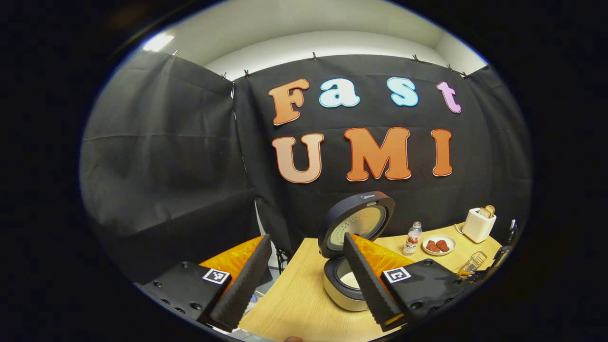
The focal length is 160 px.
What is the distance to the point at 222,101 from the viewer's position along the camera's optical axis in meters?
0.794

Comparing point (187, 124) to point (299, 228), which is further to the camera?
point (299, 228)

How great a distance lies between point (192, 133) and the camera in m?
0.577

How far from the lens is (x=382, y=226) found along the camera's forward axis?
394mm

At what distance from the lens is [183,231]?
435 mm

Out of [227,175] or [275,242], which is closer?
[227,175]

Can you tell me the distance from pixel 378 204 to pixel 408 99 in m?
0.727

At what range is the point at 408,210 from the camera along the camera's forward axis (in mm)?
672

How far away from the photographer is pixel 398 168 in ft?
2.195

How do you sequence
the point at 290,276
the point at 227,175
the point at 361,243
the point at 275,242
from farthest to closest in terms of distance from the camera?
the point at 275,242 > the point at 227,175 > the point at 290,276 > the point at 361,243

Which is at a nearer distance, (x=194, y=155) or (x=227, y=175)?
(x=194, y=155)

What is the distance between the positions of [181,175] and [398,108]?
1.124m

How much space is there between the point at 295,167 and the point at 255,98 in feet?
1.981

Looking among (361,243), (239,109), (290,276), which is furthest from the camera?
(239,109)

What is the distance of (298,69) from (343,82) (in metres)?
0.322

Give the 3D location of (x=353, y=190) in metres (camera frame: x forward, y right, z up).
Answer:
(0.764, 0.260, -0.106)

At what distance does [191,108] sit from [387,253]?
92.6 centimetres

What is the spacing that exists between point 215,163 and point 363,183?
792mm

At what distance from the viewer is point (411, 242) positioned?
45.2cm

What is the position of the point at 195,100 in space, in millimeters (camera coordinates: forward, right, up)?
(581, -592, 447)

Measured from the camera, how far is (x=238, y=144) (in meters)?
0.934

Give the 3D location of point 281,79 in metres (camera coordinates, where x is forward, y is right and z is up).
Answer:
(0.806, -0.148, 0.690)

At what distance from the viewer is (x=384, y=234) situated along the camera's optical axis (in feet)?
2.388
